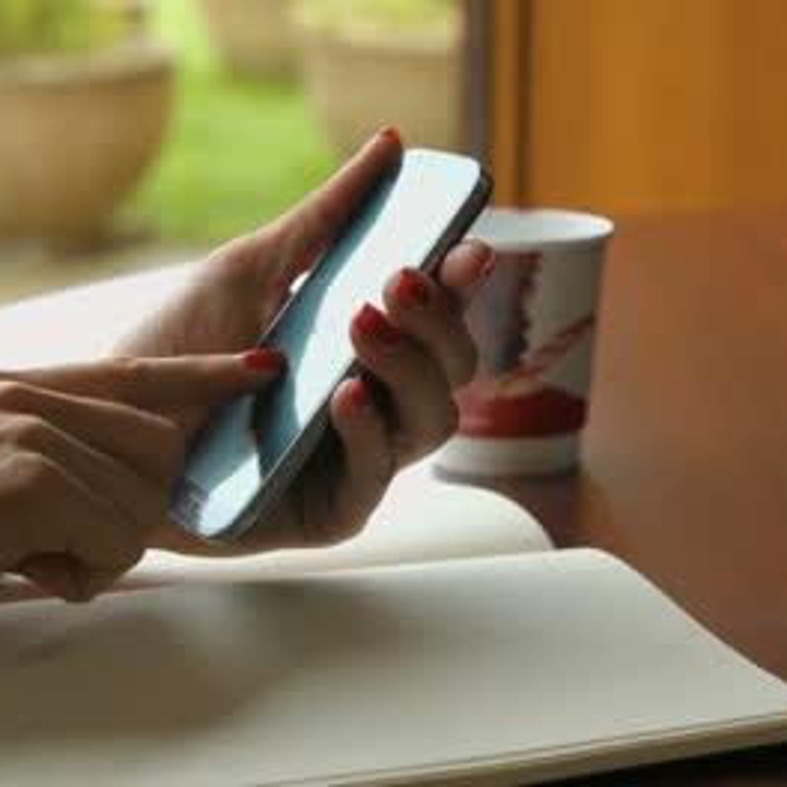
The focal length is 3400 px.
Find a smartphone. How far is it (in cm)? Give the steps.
Position in the image: (323, 344)
Endpoints: (192, 532), (451, 156)
Span in the image = sqrt((451 - 192)**2 + (532 - 156)**2) = 457 px
True span ~ 15.2 cm
Depth = focal length * true span / span in the image = 3400 * 15.2 / 457 = 113.1 cm
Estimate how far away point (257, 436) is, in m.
1.120
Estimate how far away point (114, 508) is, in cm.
107.0
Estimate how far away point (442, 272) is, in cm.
112.1
